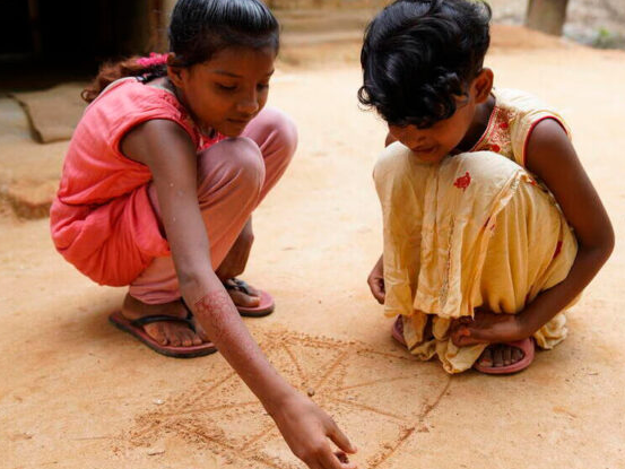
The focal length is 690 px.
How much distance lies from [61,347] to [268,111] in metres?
0.89

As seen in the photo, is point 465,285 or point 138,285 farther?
point 138,285

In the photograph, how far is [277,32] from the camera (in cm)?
167

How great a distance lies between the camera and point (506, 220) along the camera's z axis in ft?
5.23

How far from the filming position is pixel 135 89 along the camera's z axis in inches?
66.4

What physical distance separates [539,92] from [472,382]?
4038 mm

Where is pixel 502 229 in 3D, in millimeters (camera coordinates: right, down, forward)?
(433, -10, 1604)

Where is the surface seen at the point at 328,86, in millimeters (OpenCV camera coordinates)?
(120, -1132, 5306)

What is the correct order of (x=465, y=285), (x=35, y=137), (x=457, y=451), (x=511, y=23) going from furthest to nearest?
(x=511, y=23)
(x=35, y=137)
(x=465, y=285)
(x=457, y=451)

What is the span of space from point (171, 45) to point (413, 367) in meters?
1.01

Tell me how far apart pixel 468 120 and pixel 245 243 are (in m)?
0.83

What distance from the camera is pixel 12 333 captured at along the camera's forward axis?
78.3 inches

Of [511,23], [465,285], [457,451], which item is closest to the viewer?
[457,451]

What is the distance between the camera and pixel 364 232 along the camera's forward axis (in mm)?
2776

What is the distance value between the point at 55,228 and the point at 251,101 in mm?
711

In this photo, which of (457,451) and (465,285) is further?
(465,285)

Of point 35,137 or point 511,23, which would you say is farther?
point 511,23

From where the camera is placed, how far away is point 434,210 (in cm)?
164

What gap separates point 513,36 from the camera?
26.9ft

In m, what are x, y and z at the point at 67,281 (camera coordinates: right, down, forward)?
(-0.86, 0.17, 2.39)

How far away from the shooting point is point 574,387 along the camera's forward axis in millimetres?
1650

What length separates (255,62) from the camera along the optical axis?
1581mm

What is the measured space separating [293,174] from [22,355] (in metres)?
1.94
